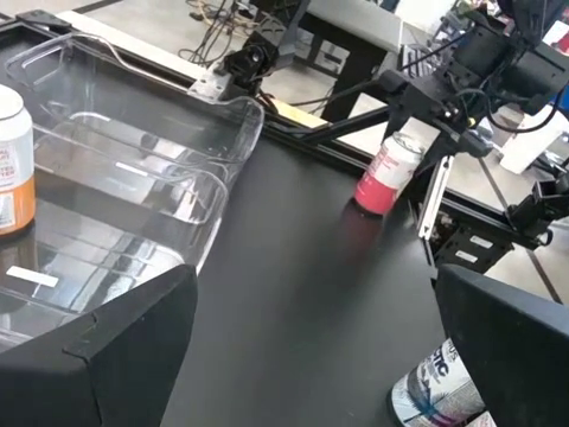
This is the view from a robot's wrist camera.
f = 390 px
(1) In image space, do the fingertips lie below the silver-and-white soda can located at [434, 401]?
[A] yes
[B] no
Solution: [B] no
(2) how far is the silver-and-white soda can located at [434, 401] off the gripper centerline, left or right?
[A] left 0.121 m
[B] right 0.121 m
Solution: [B] right 0.121 m
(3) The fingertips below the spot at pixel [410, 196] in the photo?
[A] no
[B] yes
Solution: [B] yes
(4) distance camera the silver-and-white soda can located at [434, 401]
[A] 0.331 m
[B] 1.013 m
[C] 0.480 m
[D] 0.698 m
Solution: [A] 0.331 m
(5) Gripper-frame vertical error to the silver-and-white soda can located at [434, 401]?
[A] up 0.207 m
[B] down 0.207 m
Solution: [B] down 0.207 m
